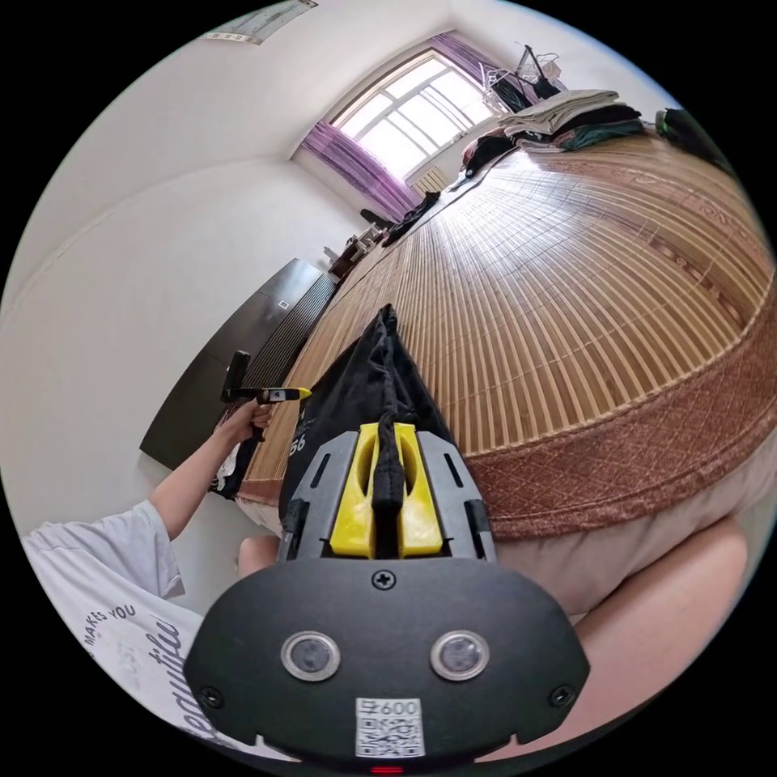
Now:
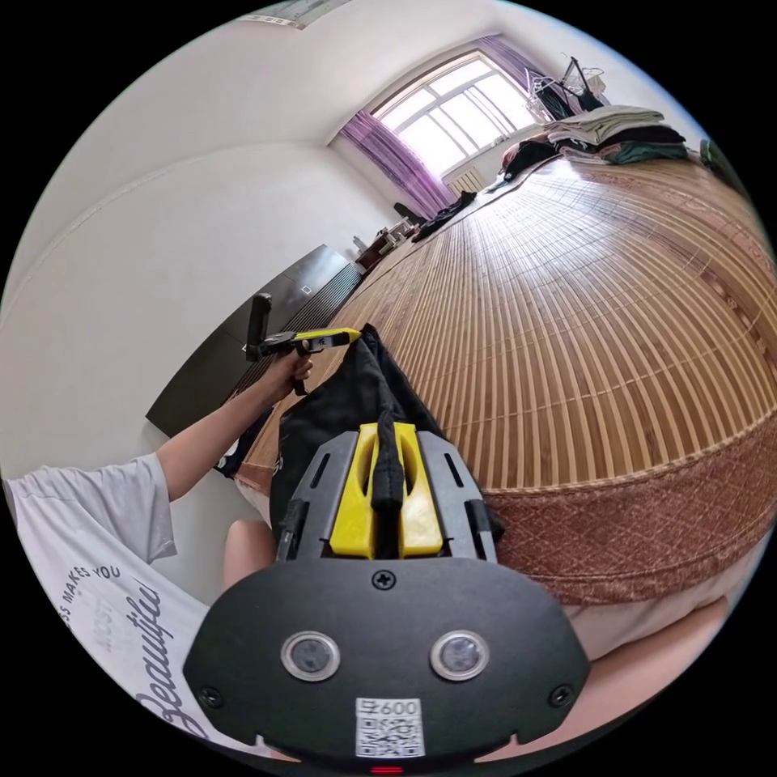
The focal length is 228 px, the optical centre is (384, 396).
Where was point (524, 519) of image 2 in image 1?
[514, 469]
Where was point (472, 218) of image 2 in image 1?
[438, 218]
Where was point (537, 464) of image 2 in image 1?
[518, 423]
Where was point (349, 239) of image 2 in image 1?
[320, 250]
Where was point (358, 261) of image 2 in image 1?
[331, 271]
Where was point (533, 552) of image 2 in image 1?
[528, 494]
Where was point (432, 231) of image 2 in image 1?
[401, 234]
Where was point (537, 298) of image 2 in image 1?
[503, 286]
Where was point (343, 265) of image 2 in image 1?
[317, 277]
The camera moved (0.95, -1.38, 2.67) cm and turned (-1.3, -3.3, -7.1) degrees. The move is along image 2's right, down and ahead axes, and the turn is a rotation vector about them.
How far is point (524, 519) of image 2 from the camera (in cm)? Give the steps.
In image 1: (514, 469)
Lens distortion: too large to triangulate
Estimated depth ~ 11.0 cm
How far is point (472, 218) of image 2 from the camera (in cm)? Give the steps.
In image 1: (438, 218)
Lens distortion: too large to triangulate
Estimated depth ~ 68.0 cm
